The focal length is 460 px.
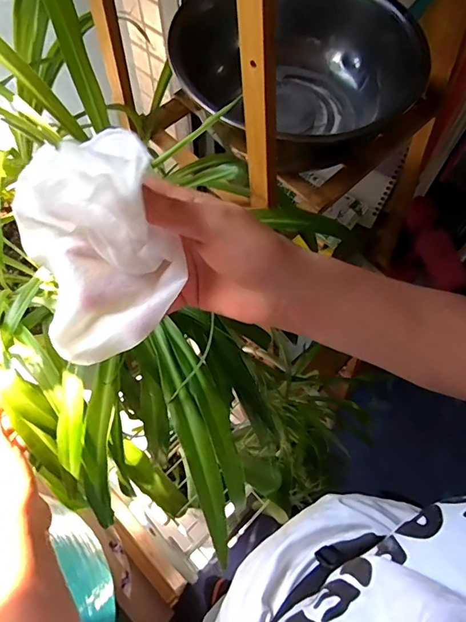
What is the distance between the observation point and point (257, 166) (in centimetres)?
36.1

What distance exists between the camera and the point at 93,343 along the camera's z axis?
0.916 feet

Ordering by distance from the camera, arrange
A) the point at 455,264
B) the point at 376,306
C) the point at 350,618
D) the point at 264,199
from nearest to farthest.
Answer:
the point at 350,618 < the point at 376,306 < the point at 264,199 < the point at 455,264

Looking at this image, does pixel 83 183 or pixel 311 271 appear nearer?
pixel 83 183

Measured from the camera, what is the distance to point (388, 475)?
60.9 cm

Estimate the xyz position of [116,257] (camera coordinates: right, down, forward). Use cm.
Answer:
(-7.0, -3.2, 27.2)

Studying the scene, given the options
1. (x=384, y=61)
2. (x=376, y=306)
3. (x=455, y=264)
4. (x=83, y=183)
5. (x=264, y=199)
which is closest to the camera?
(x=83, y=183)

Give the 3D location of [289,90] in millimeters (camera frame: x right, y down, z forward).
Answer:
(66, -257, 532)

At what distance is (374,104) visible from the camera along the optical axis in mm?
490

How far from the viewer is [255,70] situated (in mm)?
293

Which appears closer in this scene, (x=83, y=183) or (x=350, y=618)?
(x=83, y=183)

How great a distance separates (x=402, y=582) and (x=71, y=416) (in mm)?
254

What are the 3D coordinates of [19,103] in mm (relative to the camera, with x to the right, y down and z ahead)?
(-189, -184, 405)

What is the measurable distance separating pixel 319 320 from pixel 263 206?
0.142m

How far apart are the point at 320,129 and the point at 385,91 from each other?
2.94 inches

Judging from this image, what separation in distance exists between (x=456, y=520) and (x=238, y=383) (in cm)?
20.5

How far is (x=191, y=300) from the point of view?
0.307 meters

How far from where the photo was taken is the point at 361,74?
50.7 cm

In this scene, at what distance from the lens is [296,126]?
500 millimetres

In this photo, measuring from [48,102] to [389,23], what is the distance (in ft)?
1.142

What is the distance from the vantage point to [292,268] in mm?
271

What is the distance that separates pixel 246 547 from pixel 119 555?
537mm
